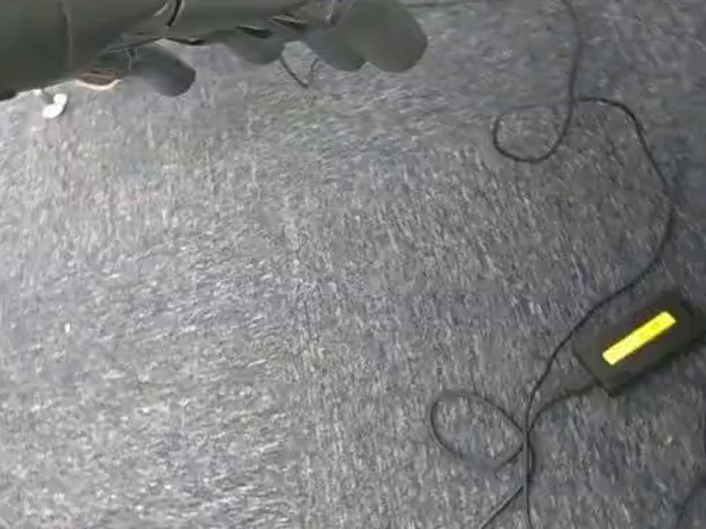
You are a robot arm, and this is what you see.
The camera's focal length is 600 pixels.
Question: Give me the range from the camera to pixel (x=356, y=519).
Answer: 23.4 in

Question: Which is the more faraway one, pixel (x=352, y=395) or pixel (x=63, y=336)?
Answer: pixel (x=63, y=336)

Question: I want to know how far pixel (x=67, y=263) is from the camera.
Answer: 33.0 in

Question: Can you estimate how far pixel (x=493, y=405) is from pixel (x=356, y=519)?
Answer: 6.9 in

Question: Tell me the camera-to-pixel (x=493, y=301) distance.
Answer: 25.3 in

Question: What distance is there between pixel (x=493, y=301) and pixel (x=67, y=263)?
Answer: 23.5 in

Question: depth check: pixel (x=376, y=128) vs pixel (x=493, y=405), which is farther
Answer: pixel (x=376, y=128)

